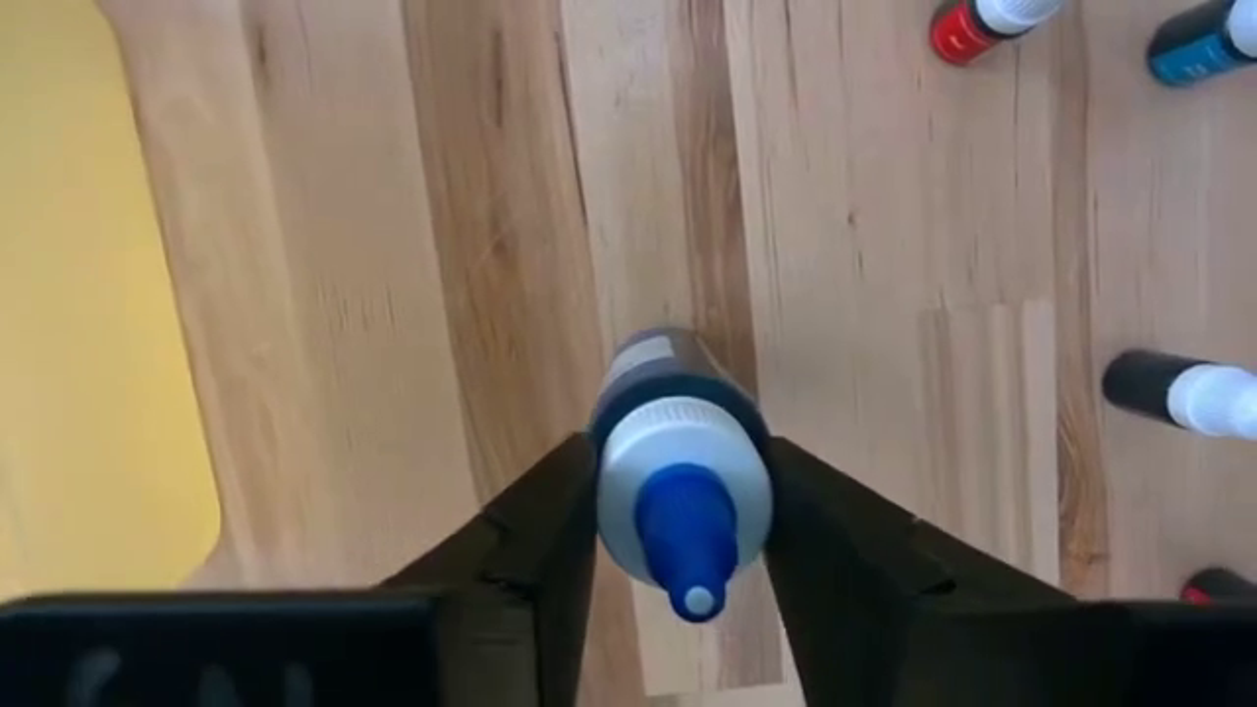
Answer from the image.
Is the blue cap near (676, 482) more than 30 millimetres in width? No.
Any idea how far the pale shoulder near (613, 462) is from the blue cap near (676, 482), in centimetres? About 1.0 centimetres.
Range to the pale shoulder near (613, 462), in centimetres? About 9.0 centimetres.
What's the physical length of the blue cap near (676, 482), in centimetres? About 2.1 centimetres.
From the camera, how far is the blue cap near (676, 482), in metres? About 0.086 metres.
